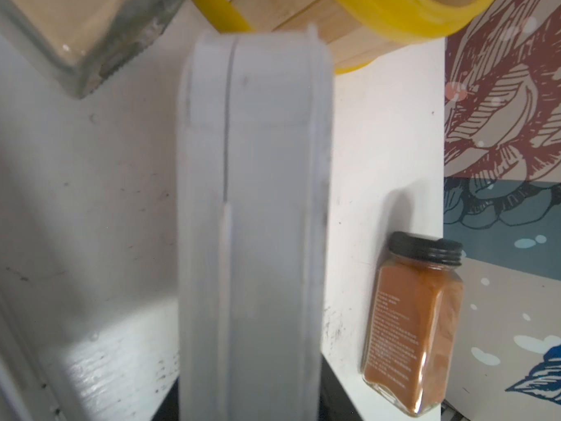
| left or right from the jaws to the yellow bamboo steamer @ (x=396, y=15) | right |
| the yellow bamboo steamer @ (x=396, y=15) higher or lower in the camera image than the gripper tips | higher |
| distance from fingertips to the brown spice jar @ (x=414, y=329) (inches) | 5.4 |
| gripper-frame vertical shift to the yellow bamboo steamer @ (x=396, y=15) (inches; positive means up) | 3.9 |
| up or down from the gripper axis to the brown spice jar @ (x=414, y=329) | down |
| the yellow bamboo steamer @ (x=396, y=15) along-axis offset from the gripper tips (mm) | 42 |
